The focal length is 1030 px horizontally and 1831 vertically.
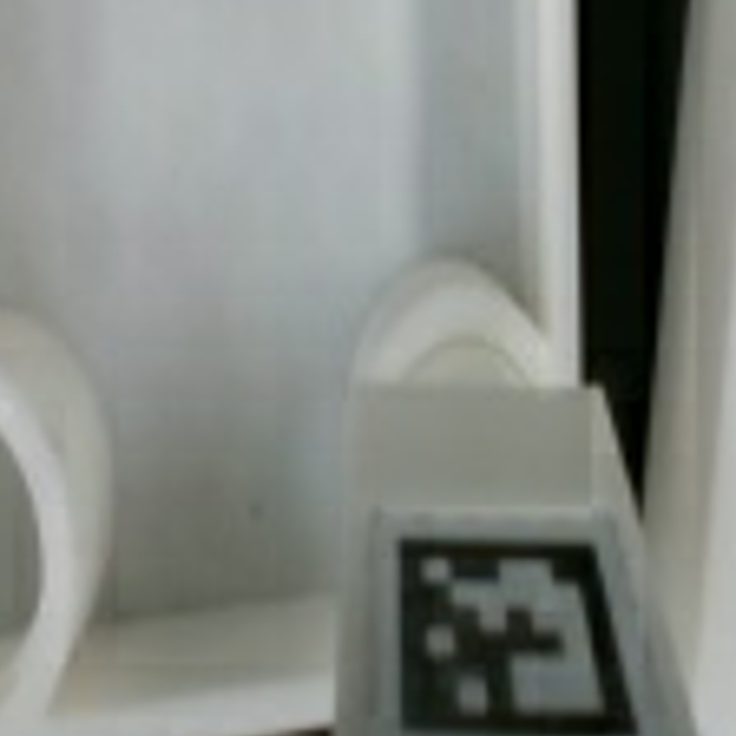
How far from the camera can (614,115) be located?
6.51 inches

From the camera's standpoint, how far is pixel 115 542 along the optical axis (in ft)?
0.54

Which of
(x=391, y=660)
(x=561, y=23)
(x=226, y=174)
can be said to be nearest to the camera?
(x=391, y=660)

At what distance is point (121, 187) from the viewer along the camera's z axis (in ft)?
0.53

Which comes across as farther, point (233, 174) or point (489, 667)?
point (233, 174)

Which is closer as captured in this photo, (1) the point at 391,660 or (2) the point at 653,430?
(1) the point at 391,660

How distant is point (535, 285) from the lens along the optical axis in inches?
5.79

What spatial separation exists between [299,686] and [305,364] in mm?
33

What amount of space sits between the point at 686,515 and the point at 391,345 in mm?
48

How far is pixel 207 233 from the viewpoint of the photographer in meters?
0.16

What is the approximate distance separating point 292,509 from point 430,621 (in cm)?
7.5

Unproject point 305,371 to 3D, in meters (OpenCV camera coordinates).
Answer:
(-0.010, 0.000, 0.163)

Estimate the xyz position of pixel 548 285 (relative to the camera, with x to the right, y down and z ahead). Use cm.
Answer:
(2.4, -0.6, 13.8)

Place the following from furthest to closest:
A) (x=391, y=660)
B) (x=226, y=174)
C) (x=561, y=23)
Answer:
1. (x=226, y=174)
2. (x=561, y=23)
3. (x=391, y=660)

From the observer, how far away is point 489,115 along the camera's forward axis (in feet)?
0.53

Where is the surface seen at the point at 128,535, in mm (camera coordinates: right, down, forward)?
(-37, 15, 163)

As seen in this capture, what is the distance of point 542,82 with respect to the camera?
0.14 meters

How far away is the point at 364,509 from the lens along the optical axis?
0.344 feet

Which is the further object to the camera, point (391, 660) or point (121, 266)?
point (121, 266)

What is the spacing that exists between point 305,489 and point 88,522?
0.109ft

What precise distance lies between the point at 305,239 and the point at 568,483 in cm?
6.5

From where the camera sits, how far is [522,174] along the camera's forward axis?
0.16m

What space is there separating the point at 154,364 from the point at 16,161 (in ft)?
0.09
